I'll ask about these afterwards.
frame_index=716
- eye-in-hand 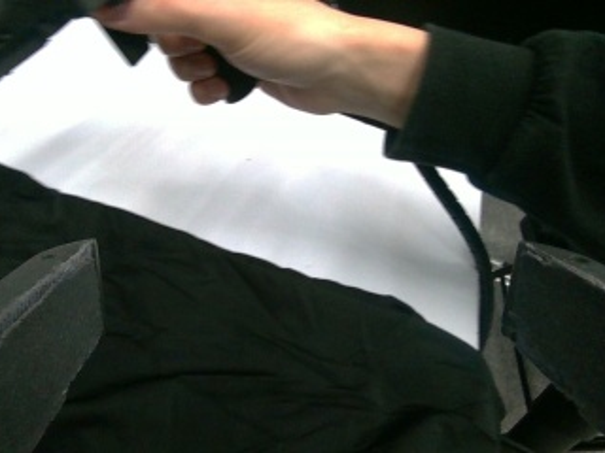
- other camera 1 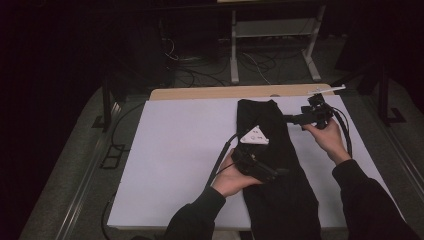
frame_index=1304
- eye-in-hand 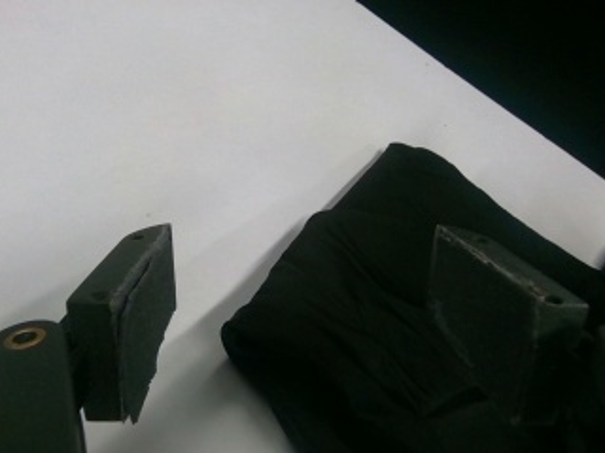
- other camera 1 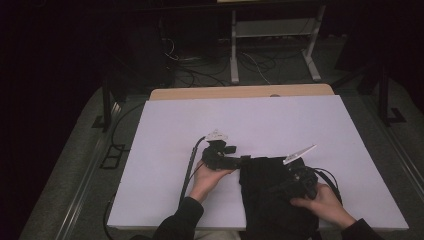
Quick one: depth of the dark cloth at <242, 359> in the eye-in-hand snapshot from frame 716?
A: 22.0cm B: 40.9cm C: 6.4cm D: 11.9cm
A
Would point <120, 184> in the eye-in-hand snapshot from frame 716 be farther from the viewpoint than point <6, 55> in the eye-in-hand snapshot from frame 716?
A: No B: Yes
B
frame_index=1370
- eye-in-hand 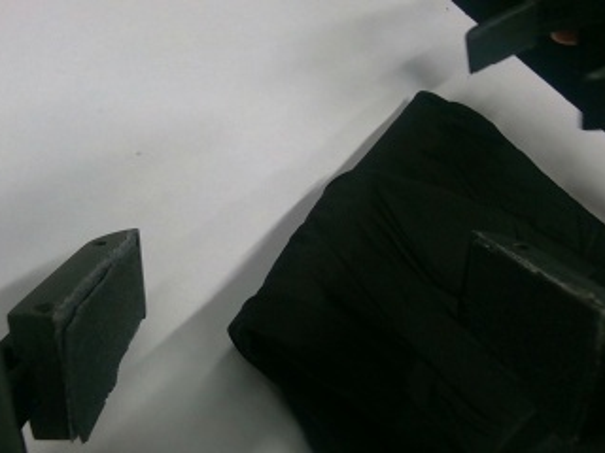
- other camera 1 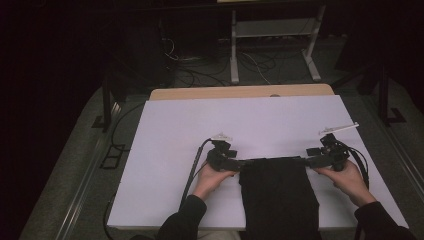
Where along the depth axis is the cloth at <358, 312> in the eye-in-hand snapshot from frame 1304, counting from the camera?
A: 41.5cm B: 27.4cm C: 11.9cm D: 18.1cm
D
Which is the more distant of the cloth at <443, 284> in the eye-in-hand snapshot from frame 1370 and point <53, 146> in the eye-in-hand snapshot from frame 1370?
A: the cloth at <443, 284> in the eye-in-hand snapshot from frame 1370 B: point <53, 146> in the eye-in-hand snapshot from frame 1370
A
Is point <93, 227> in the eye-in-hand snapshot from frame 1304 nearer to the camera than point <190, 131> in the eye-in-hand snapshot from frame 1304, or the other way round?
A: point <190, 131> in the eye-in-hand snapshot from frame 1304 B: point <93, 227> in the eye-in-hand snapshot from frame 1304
B
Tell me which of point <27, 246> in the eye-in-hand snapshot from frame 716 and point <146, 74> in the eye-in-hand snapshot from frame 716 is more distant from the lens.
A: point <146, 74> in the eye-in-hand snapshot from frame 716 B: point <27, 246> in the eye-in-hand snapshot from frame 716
A
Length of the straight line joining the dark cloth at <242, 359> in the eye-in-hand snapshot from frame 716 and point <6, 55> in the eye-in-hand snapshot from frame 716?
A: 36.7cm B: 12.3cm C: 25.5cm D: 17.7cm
D
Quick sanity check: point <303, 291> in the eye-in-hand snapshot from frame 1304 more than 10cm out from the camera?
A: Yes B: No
A
